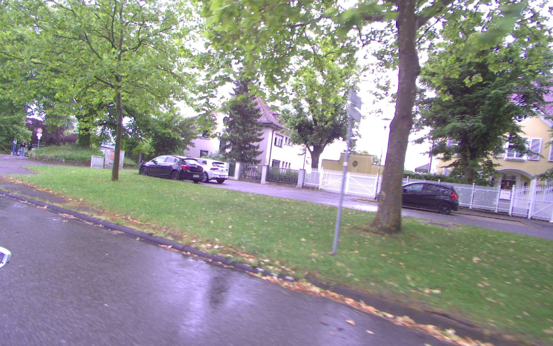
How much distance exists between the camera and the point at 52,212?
287 inches

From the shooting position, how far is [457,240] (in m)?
6.77

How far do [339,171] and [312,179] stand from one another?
4.80m

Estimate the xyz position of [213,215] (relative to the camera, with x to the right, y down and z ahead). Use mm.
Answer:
(-1735, 906, 7686)

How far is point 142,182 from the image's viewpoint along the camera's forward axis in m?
13.7

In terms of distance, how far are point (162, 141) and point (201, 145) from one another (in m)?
6.51

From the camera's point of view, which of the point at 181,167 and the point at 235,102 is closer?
the point at 235,102

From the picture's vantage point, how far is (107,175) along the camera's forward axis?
14.7 m

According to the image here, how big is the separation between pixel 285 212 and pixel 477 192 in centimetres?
1599

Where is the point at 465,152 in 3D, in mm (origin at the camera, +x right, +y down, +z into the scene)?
(12907, -1901, 19565)

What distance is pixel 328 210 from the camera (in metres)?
9.74

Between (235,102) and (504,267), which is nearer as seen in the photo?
(235,102)

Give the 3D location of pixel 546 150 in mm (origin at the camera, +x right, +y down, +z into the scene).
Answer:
(22496, -2436, 23826)

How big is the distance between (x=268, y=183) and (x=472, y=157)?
1524 cm

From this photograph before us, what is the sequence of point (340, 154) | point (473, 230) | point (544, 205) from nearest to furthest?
point (473, 230) < point (544, 205) < point (340, 154)

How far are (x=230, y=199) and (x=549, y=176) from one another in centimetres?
2234

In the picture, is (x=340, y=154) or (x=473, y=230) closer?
(x=473, y=230)

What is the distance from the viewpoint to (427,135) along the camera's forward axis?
69.6 ft

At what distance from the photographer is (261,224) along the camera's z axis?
7213 millimetres

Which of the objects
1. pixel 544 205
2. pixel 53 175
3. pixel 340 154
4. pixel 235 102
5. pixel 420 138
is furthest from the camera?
pixel 340 154

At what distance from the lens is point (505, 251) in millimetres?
6268

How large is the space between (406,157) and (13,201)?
34.7 feet

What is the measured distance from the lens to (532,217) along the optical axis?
55.6 ft
